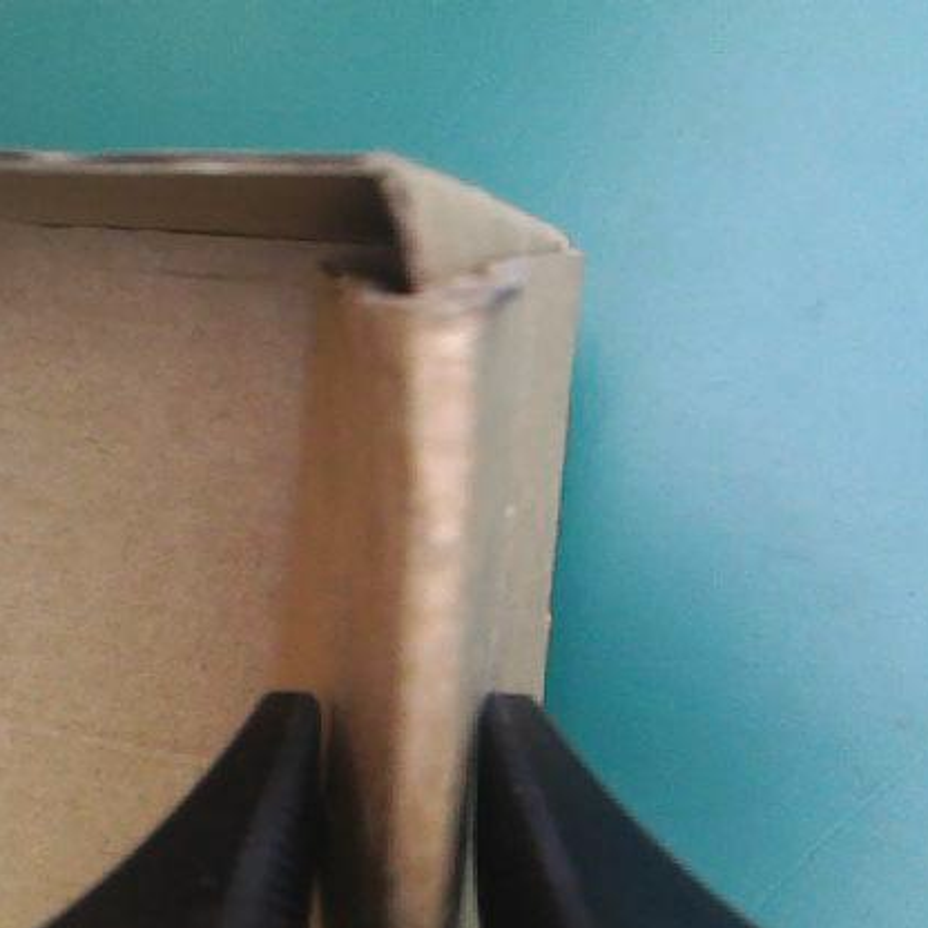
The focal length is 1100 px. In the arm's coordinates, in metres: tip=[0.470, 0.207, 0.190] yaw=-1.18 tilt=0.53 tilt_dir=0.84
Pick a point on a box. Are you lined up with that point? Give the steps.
Box: at (72, 456)
Going straight down, the gripper lands at: (397, 773)
Error right in the image: about -0.079 m
Error up in the image: about 0.045 m
Image right, in the arm's axes = (cos(yaw), sin(yaw)) = (cos(-1.18), sin(-1.18)) = (0.381, -0.925)
Image up, in the arm's axes = (-sin(yaw), cos(yaw)) = (0.925, 0.381)
Move = error right * image right + error up * image up = -0.079 * (0.381, -0.925) + 0.045 * (0.925, 0.381) = (0.012, 0.090) m
Goal = tip + move = (0.470, 0.207) + (0.012, 0.090) = (0.482, 0.297) m
Distance to move = sqrt(0.012^2 + 0.090^2) = 0.091 m
Lined up (within 0.02 m)? 0.091 >= 0.02, so no
